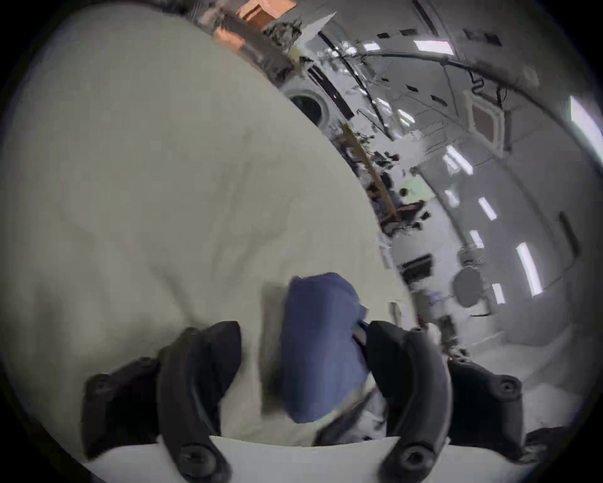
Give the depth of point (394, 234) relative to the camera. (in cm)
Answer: The range from the camera to point (394, 234) is 404.6 cm.
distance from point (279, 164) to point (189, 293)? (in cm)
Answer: The direct distance between point (279, 164) and point (189, 293) works out to 26.0 cm.
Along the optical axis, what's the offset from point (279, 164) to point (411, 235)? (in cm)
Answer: Along the optical axis, point (411, 235) is offset behind point (279, 164) by 385.4 cm.
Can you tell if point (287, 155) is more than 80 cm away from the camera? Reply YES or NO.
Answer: NO
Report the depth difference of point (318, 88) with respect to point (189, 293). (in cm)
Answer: Point (318, 88) sits deeper in the scene than point (189, 293), by 93.1 cm.
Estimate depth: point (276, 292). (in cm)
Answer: Point (276, 292) appears at a camera distance of 18.2 cm.
